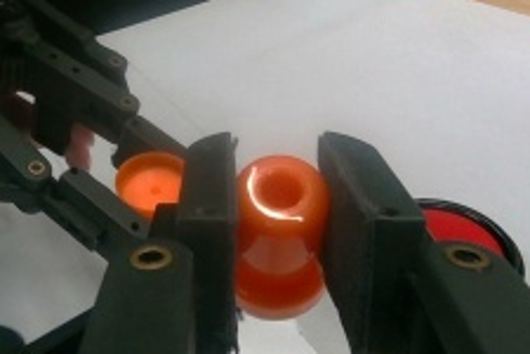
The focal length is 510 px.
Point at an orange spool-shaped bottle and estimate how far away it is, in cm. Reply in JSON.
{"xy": [279, 232], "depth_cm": 9.1}
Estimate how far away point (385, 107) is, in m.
0.341
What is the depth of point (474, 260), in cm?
7.0
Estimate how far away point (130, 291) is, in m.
0.063
